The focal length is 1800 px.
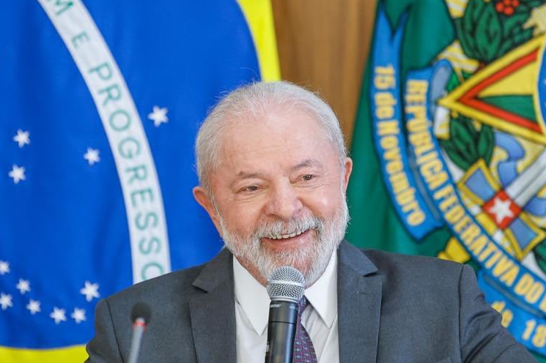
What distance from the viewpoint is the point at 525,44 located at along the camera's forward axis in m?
6.56

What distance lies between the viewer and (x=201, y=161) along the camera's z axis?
505 centimetres

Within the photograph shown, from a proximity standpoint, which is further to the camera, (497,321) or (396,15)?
(396,15)

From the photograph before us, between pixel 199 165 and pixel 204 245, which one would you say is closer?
pixel 199 165

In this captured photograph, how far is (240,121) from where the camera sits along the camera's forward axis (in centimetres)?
485

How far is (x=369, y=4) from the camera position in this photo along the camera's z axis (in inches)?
281

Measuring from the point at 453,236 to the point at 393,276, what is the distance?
177 cm

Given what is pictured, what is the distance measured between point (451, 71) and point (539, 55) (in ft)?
1.11

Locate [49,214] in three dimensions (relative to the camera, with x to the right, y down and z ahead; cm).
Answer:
(-88, 13, 712)

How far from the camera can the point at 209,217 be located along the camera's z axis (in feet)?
22.8

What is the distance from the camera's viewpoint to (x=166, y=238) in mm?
6957

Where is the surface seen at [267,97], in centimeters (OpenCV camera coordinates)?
(-1, -23, 492)

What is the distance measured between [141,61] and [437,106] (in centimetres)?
120

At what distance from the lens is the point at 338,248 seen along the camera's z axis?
5.15 m

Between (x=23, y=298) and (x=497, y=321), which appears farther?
(x=23, y=298)

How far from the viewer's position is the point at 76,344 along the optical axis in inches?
279

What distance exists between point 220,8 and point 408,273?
235 cm

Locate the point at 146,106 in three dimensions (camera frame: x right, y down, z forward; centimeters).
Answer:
(-50, -29, 705)

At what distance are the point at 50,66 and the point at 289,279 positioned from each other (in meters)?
3.54

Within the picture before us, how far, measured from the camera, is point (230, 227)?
4.86 m

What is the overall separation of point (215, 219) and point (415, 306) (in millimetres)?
677
